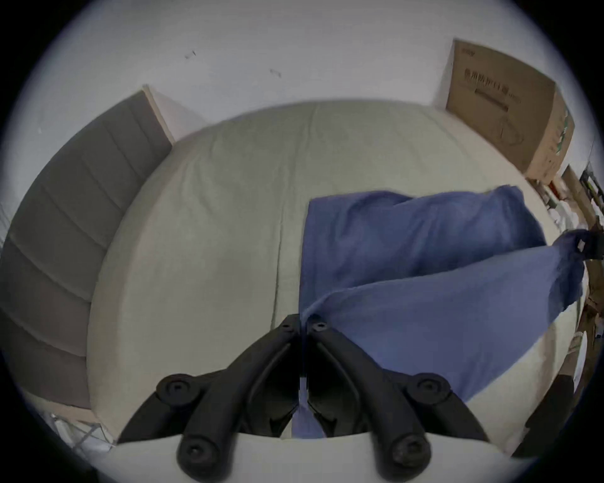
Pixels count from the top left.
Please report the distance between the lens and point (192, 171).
16.2 in
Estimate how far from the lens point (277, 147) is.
15.6 in
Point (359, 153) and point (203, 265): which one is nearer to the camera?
point (203, 265)
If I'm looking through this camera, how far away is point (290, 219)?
10.4 in
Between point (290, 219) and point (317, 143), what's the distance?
9.4 in
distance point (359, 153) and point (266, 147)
8.9 in
